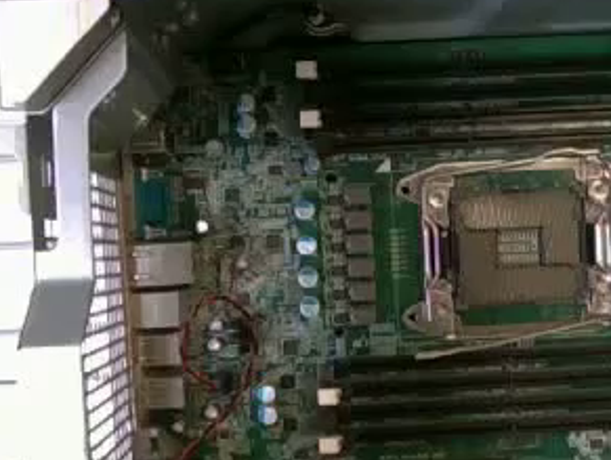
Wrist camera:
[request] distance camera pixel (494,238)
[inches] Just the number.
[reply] 14.1
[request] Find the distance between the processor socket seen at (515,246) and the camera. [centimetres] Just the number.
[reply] 35.9
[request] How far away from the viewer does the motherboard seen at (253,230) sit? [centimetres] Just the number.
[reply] 36.2
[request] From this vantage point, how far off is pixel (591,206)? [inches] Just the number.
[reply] 14.1
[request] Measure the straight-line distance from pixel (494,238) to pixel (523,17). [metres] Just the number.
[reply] 0.092
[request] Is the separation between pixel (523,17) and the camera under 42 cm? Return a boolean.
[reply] true
